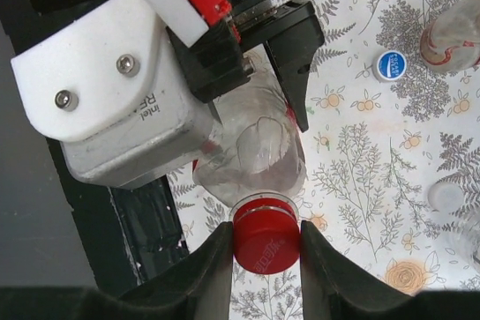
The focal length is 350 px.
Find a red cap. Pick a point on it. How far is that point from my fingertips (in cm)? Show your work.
Where the fingertips would meet: pixel (267, 229), depth ≈ 14.9 cm
Red cap: pixel (266, 225), depth ≈ 14.1 cm
Forward = object depth − fingertip depth = 14.1 − 14.9 = -0.8 cm
Right of the fingertips ≈ -0.1 cm
Down from the fingertips ≈ -0.3 cm
Distance = √(forward² + right² + down²) = √((-0.8)² + (-0.1)² + (-0.3)²) = 0.9 cm
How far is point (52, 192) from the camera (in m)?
0.404
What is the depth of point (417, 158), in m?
0.363
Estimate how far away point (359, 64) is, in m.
0.351
